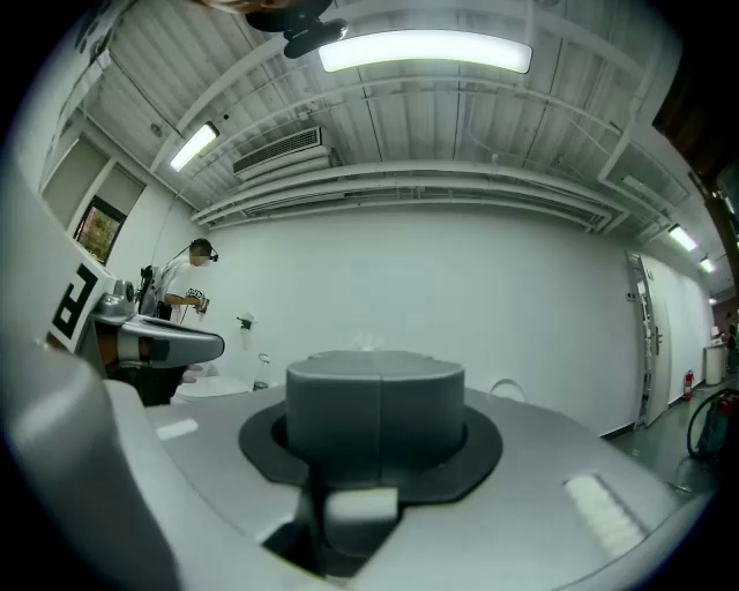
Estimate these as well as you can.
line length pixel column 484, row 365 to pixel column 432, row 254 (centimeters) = 98
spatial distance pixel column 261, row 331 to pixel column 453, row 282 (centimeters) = 189
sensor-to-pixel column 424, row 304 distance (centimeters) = 133
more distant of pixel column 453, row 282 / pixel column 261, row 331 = pixel column 261, row 331
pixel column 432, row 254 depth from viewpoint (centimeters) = 144
